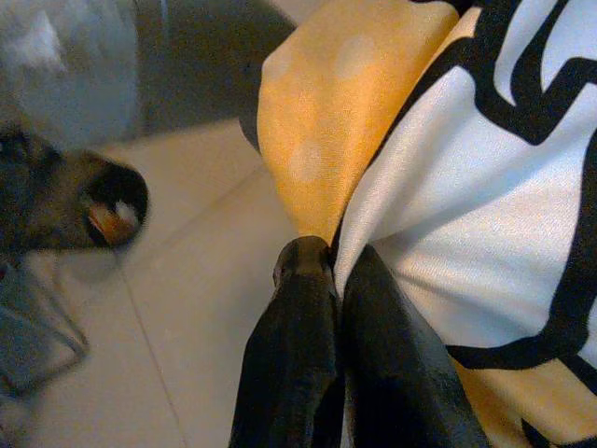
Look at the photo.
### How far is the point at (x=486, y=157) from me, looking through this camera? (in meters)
About 0.078 meters.

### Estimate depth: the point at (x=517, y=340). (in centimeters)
About 7.9 centimeters.

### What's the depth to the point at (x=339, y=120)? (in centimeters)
About 9.1 centimeters.

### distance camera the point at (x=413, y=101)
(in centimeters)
About 8.0 centimeters.

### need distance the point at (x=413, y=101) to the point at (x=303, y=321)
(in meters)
About 0.051 meters.

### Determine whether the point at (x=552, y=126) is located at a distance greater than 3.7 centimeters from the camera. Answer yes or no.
Yes.

